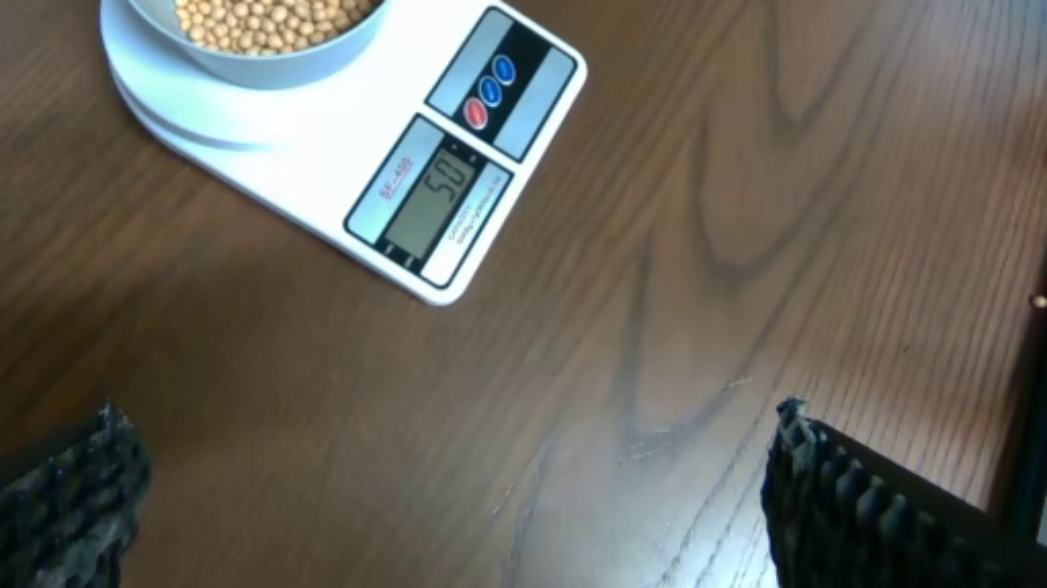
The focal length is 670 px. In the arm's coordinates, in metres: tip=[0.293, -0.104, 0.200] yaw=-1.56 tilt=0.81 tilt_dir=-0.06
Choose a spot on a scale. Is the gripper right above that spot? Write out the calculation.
Scale: at (478, 158)
Spot straight below the gripper: (418, 461)
Error right in the picture ~ 0.023 m
Error up in the picture ~ 0.138 m
Picture right, in the arm's axes = (cos(yaw), sin(yaw)) = (cos(-1.56), sin(-1.56)) = (0.011, -1.000)
Picture up, in the arm's axes = (-sin(yaw), cos(yaw)) = (1.000, 0.011)
Move = error right * picture right + error up * picture up = 0.023 * (0.011, -1.000) + 0.138 * (1.000, 0.011) = (0.138, -0.021) m
New position = tip + move = (0.293, -0.104) + (0.138, -0.021) = (0.431, -0.125) m
Distance to move = sqrt(0.138**2 + (-0.021)**2) = 0.140 m
Lined up (within 0.02 m)? 0.140 >= 0.02, so no
